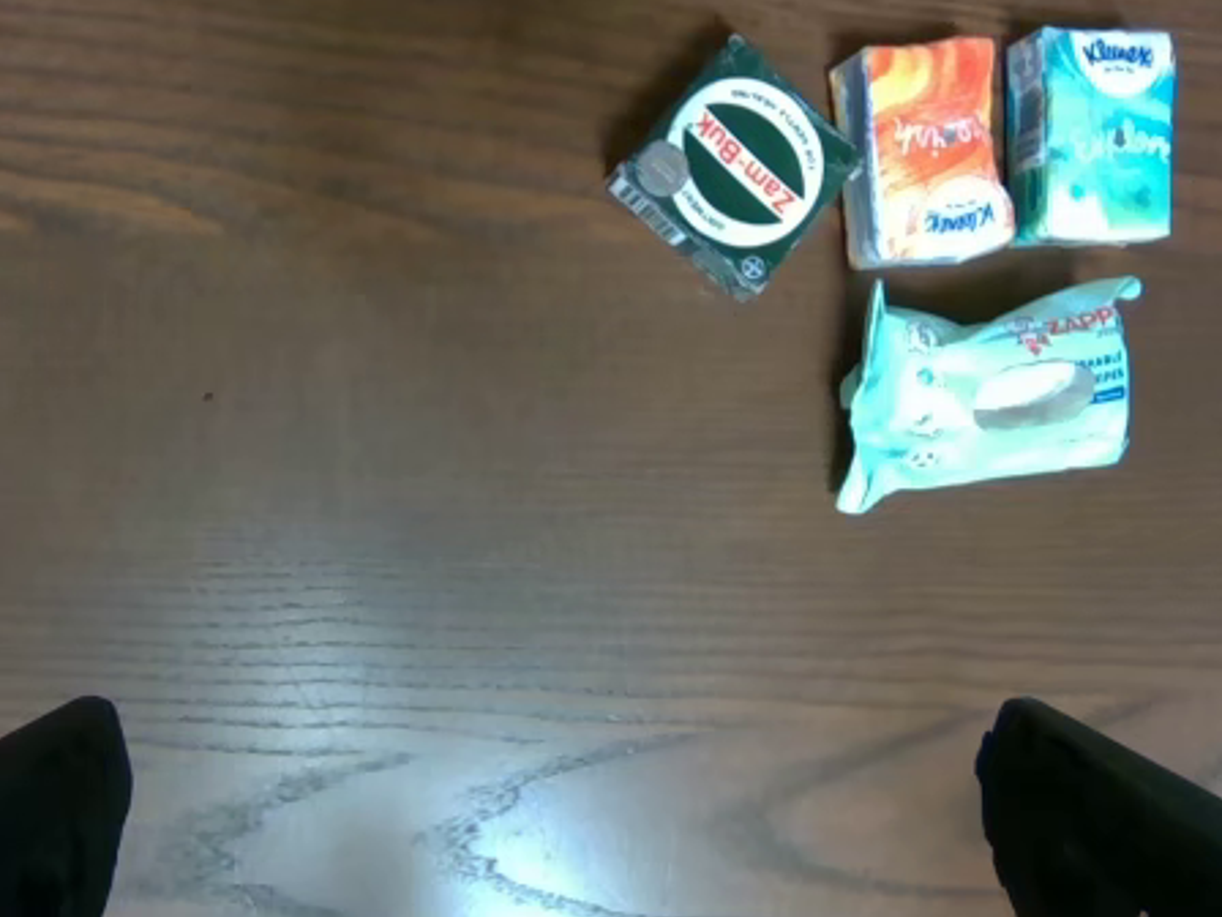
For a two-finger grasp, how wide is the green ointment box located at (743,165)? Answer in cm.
5.9 centimeters.

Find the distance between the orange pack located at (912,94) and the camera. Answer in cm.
29.7 centimeters.

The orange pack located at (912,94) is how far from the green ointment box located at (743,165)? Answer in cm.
6.3 centimeters.

